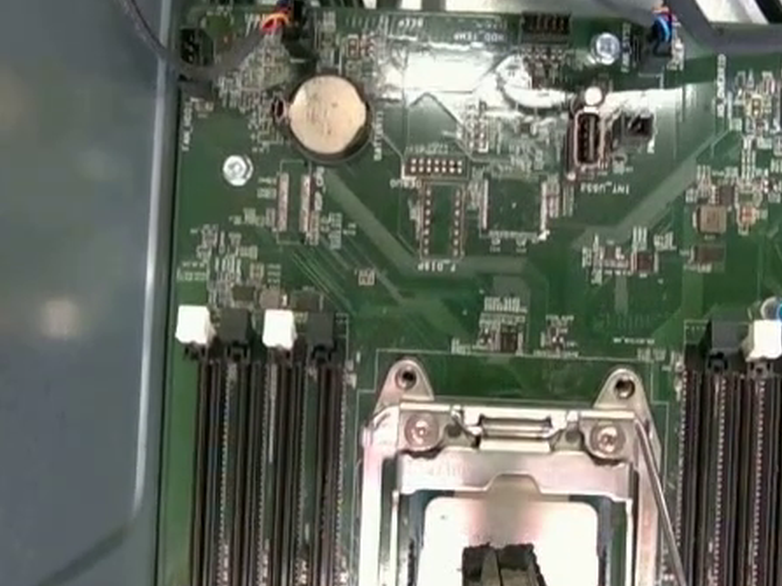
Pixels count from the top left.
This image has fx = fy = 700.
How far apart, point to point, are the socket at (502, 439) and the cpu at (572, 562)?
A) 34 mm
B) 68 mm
A
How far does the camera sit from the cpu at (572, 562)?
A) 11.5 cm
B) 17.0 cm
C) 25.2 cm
B
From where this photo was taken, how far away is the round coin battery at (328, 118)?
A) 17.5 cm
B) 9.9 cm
A
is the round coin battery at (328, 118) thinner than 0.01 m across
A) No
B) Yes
A
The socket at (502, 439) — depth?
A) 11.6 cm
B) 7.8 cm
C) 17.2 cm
C
